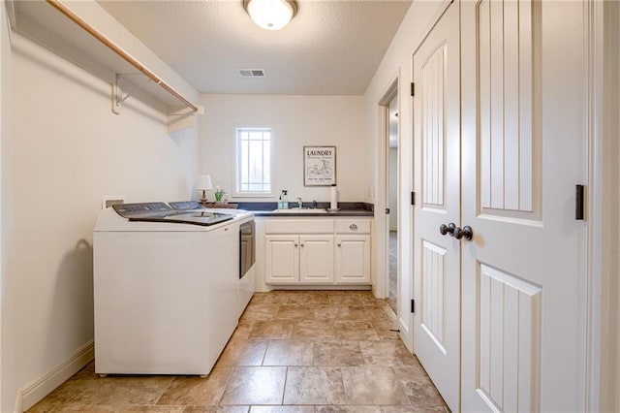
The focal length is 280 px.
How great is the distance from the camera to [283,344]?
1978mm

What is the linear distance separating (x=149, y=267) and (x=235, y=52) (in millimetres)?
1884

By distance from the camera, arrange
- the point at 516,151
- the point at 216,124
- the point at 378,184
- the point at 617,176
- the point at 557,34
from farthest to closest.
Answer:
the point at 216,124
the point at 378,184
the point at 516,151
the point at 557,34
the point at 617,176

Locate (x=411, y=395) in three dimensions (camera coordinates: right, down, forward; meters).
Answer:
(0.52, 0.97, 1.46)

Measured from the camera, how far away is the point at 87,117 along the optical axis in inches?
69.2

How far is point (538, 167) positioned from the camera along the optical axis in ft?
2.75

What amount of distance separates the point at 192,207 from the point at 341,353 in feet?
6.52

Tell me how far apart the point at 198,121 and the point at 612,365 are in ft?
12.3

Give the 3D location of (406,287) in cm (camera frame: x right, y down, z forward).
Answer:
(68, 57, 199)

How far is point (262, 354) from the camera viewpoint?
1.86 m

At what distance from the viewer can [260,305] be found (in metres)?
2.72

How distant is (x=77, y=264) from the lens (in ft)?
5.53

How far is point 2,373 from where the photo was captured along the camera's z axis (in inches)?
43.9

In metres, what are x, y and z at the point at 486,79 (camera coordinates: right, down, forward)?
(0.66, -0.48, 1.07)

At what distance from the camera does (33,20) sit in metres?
1.40

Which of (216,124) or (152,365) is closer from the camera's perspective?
(152,365)

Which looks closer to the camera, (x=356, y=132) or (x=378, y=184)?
(x=378, y=184)

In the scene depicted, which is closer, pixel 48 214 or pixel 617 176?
pixel 617 176

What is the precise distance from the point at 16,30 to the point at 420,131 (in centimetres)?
212

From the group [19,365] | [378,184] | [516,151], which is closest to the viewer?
[516,151]

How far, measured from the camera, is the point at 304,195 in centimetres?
357

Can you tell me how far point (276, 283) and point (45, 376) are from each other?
1.91 meters

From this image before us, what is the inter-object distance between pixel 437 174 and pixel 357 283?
187cm
